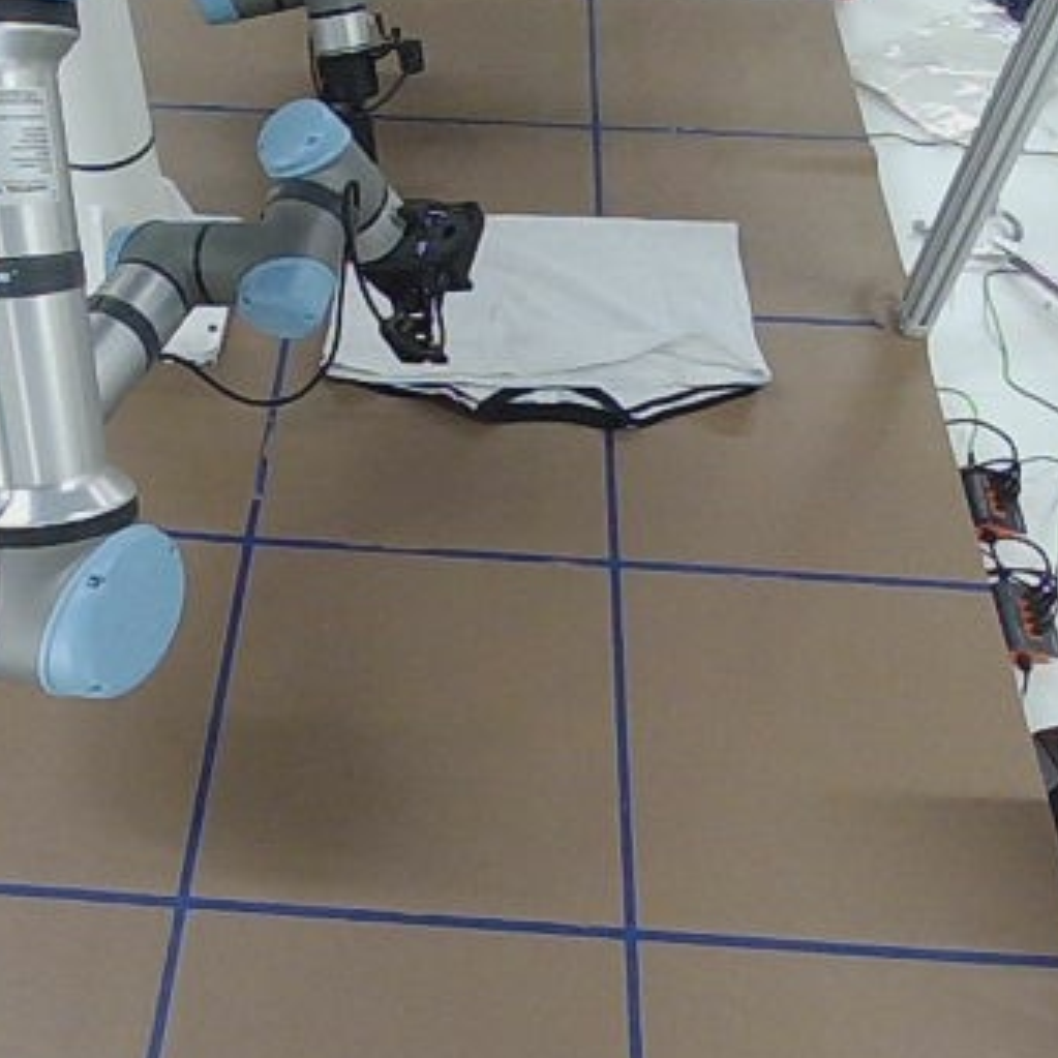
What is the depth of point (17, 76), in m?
0.633
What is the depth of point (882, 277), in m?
1.495
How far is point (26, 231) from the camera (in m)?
0.658
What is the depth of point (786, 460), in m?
1.326
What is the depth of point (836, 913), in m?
1.020
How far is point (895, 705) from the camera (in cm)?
113.7
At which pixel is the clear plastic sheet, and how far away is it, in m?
(944, 60), 1.972 m
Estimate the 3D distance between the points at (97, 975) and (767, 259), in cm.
120.3
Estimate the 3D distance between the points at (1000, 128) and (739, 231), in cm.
38.8
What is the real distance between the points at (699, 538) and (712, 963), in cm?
46.7
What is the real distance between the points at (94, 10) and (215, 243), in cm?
34.2
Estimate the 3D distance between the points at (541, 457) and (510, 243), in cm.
36.4
